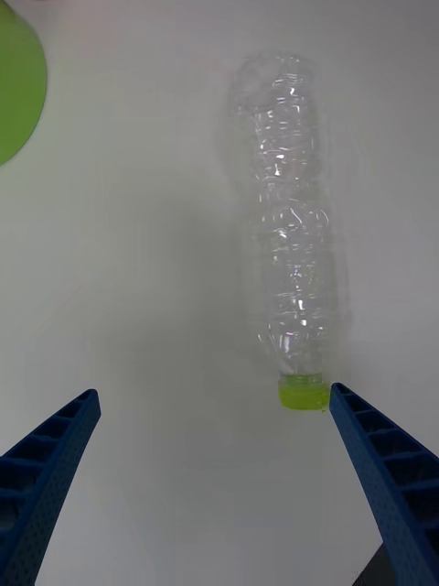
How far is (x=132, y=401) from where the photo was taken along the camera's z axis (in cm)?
28.9

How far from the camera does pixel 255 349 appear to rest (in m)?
0.256

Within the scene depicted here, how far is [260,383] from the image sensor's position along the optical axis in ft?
0.835

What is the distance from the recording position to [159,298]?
0.925 ft

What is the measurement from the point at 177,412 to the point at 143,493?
7.3 cm

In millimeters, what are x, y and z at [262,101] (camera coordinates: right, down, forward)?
(31, -139, 257)

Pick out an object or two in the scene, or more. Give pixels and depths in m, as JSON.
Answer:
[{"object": "bottle", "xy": [293, 247], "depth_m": 0.247}]

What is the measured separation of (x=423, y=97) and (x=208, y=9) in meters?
0.171

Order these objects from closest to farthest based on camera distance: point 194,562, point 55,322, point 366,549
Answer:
point 366,549, point 194,562, point 55,322

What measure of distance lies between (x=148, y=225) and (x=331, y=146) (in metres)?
0.146

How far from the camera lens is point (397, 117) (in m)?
0.228

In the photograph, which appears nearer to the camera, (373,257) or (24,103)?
(373,257)

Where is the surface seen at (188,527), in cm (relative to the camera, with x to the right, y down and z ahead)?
(-2.2, 17.5, 26.8)

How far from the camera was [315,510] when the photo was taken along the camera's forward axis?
0.780 ft

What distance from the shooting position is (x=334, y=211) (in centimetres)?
23.9

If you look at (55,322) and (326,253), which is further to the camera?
(55,322)

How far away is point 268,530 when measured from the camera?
0.811ft

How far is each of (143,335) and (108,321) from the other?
0.114 ft
